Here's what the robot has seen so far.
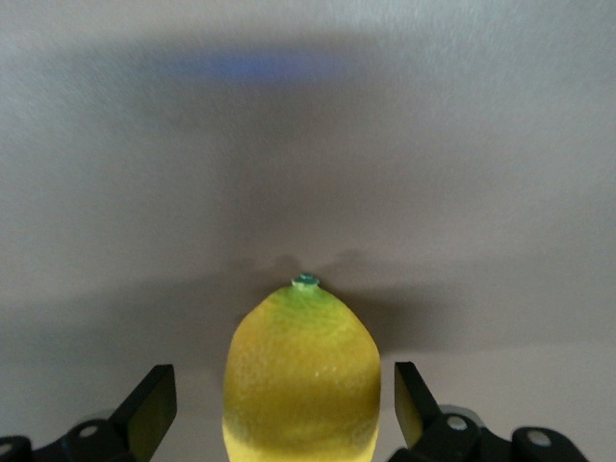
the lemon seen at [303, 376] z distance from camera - 12 centimeters
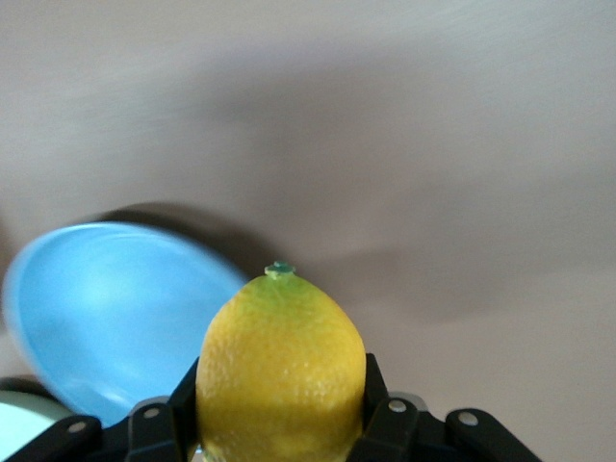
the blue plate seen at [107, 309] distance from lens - 27 centimeters
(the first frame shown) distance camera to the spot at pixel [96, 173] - 14 centimeters
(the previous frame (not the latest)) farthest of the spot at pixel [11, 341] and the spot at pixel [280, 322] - The spot at pixel [11, 341]
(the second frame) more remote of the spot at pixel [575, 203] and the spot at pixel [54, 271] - The spot at pixel [54, 271]
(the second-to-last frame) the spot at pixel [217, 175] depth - 14 centimeters
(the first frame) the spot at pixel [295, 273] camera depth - 15 centimeters
